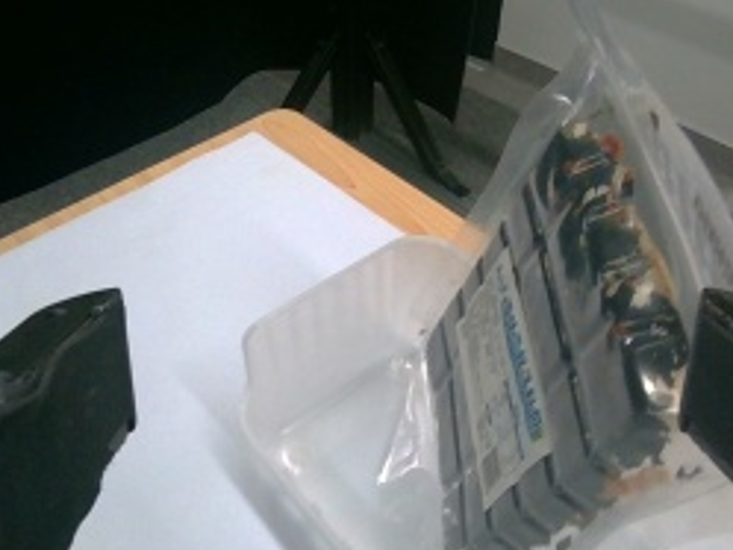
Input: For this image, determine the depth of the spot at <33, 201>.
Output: approximately 58 inches
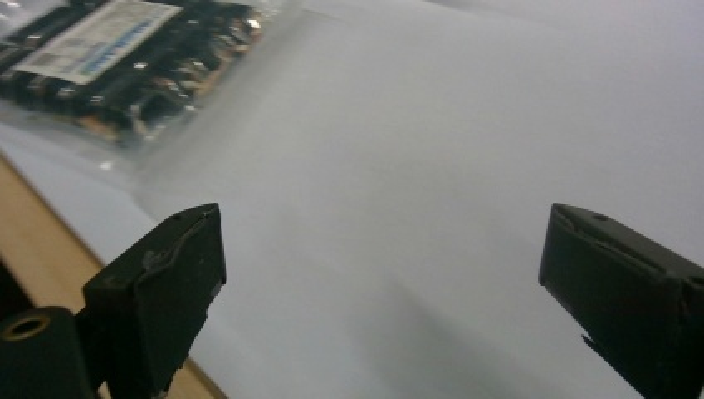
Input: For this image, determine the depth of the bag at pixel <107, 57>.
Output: approximately 9 inches
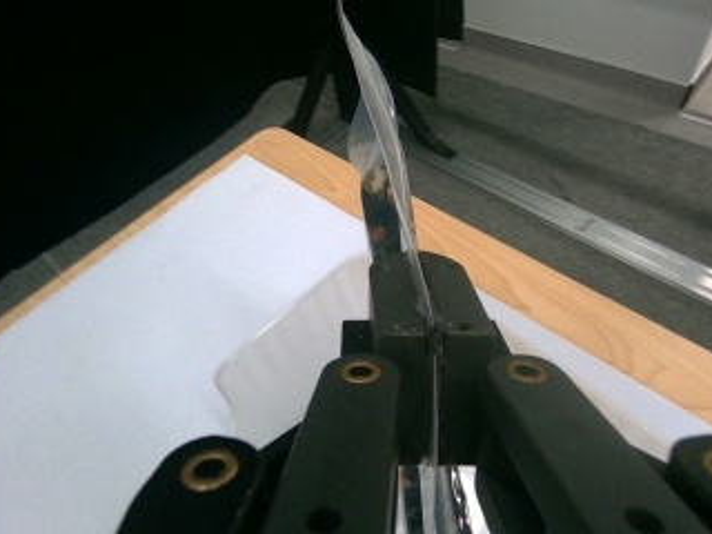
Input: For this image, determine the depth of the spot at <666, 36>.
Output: approximately 52 inches
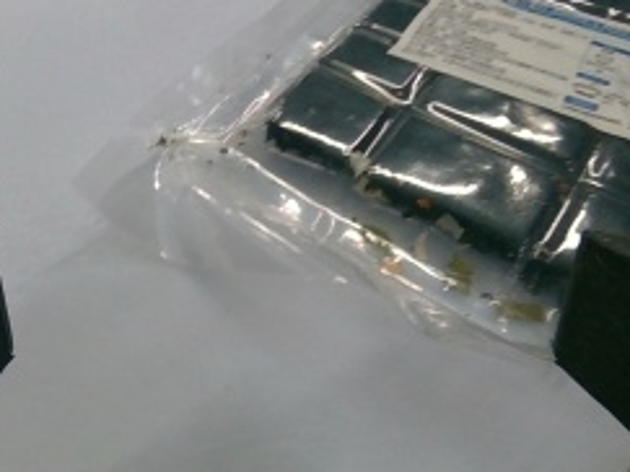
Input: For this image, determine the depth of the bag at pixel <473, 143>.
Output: approximately 7 inches
